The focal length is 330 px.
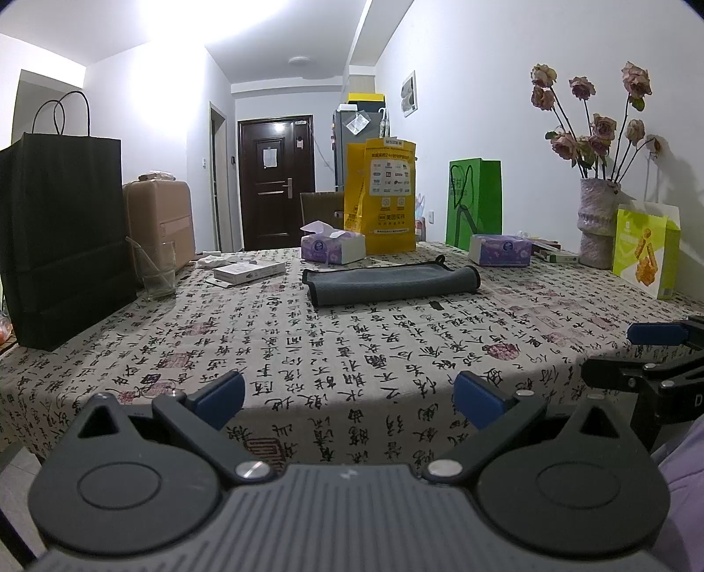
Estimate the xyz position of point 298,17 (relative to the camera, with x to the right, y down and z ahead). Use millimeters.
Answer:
(-513, -2723, 2363)

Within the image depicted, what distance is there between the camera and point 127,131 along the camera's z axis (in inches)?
85.26

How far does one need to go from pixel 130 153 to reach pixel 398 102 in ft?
8.211

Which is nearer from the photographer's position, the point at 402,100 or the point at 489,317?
the point at 489,317

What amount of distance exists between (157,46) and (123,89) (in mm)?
671

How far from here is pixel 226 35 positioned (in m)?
2.497

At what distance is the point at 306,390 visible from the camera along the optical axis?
289 mm

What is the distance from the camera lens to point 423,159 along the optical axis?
230.8 centimetres

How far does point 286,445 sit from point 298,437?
16 mm

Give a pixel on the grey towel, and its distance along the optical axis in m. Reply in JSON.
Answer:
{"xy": [391, 285], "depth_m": 0.511}

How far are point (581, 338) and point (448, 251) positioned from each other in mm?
585

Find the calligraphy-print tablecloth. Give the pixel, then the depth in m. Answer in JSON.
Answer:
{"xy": [307, 352], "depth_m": 0.360}

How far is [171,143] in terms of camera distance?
8.255 feet

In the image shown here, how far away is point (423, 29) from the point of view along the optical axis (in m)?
1.807

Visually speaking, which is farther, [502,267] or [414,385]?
[502,267]

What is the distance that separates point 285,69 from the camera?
12.174 ft

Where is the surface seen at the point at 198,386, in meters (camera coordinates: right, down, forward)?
(-0.150, 0.091, 0.291)

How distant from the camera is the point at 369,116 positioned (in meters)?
3.103

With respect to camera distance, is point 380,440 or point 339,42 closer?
point 380,440
